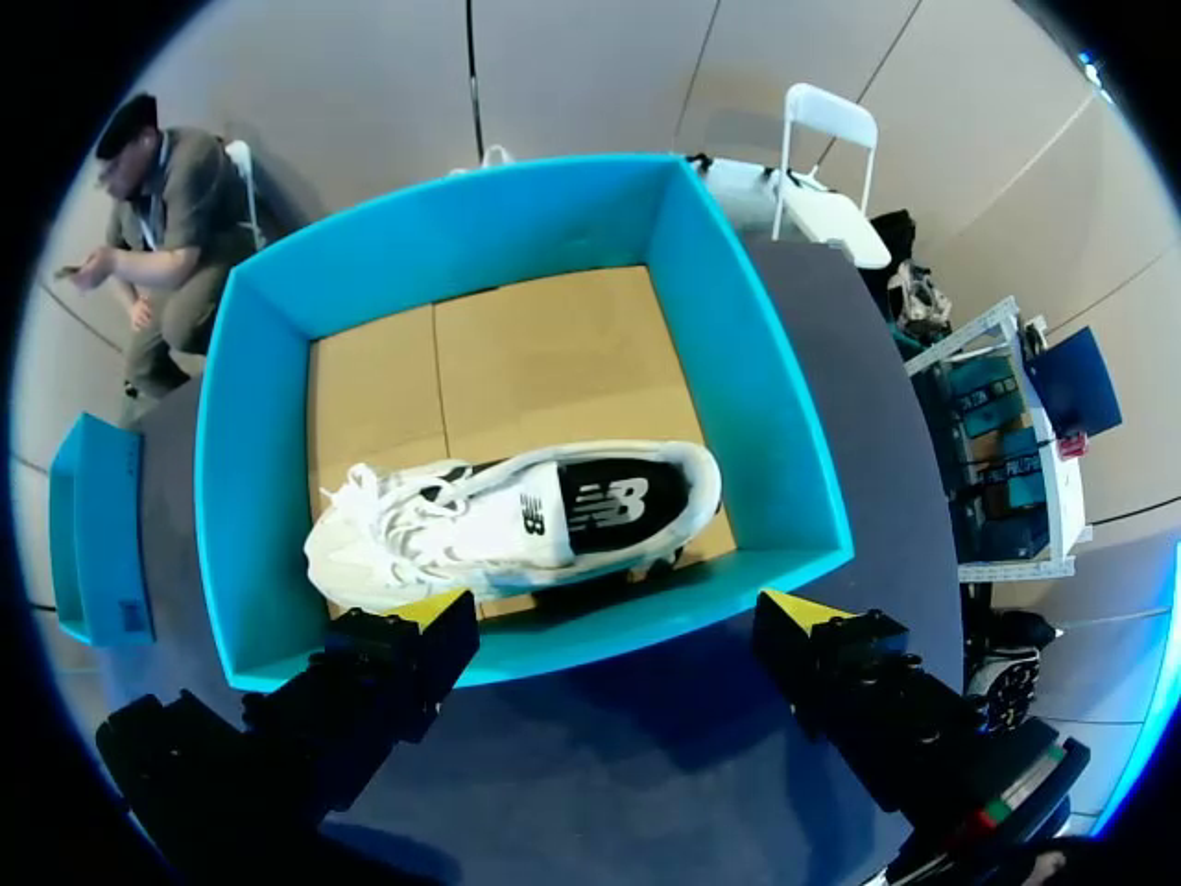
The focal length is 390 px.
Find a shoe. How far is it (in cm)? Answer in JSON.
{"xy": [560, 515], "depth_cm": 18.7}
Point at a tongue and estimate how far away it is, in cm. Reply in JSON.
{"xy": [513, 525], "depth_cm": 19.0}
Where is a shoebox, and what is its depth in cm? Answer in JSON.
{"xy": [539, 351], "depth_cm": 32.2}
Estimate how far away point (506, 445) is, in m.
0.302
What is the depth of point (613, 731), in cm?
26.0
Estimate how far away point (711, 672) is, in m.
0.281
